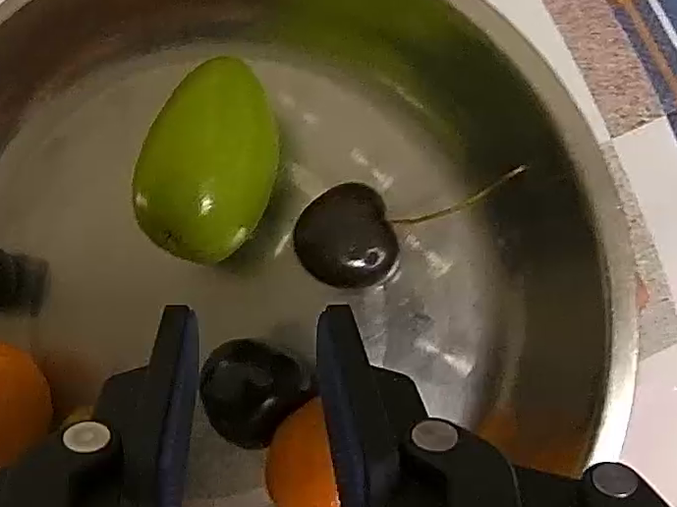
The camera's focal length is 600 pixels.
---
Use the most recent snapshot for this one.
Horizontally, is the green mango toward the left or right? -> left
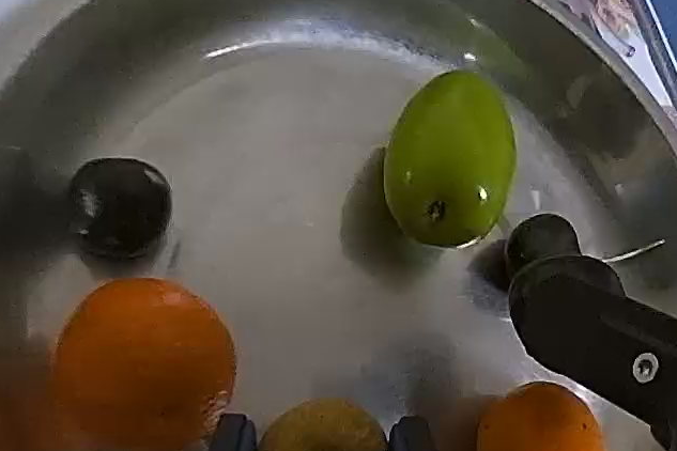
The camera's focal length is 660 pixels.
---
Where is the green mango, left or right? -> right
